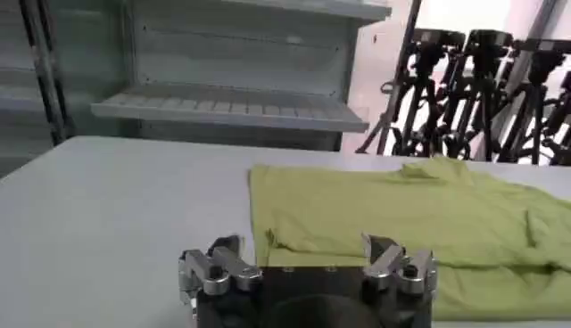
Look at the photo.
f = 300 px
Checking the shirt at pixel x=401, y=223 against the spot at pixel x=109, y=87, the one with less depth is the shirt at pixel x=401, y=223.
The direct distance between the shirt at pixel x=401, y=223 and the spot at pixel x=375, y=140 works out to 111.3 cm.
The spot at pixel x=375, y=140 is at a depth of 143.5 cm.
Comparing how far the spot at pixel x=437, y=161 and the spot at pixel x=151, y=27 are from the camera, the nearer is the spot at pixel x=437, y=161.
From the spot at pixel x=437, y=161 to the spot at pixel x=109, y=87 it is 108.1 cm.
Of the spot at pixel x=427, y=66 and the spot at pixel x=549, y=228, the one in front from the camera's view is the spot at pixel x=549, y=228.
